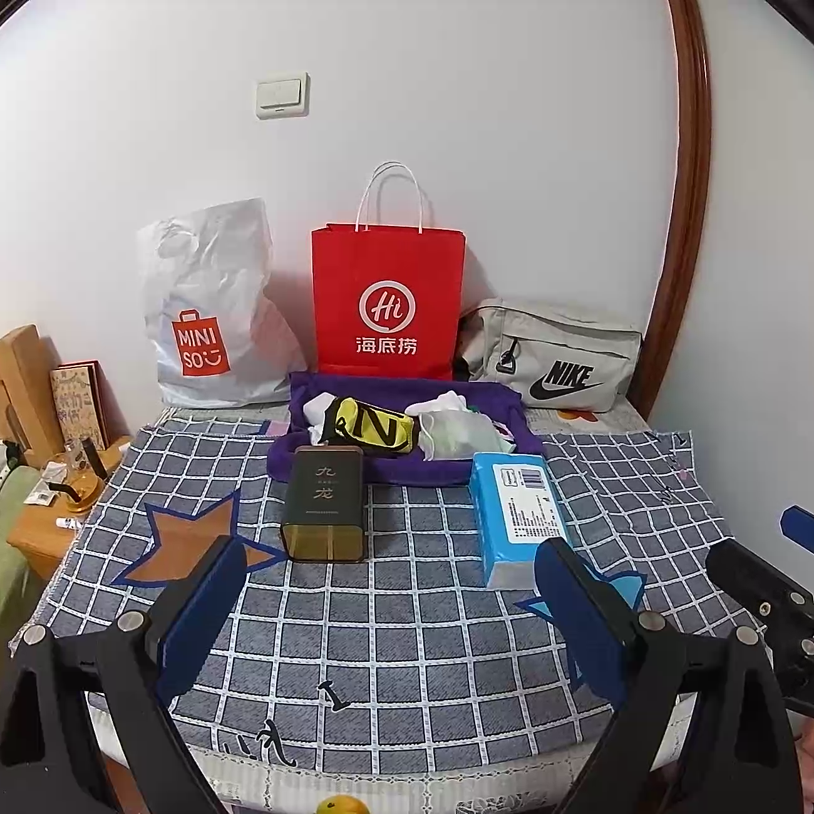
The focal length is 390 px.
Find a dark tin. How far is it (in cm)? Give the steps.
Location: (325, 504)
Endpoints: (285, 504), (365, 504)
Size in pixels = 365 - 285 = 80 px
Physical size ≈ 7.9 cm
Depth = focal length · physical size / size in pixels = 390 · 7.9 / 80 = 38.5 cm
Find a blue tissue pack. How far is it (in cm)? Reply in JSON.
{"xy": [516, 517], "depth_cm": 36.8}
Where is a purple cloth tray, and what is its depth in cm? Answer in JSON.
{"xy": [526, 432], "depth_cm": 53.7}
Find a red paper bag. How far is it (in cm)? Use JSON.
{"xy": [388, 301], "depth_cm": 55.7}
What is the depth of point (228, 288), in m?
0.459
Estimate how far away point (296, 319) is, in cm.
68.7
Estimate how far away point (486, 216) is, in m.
0.590
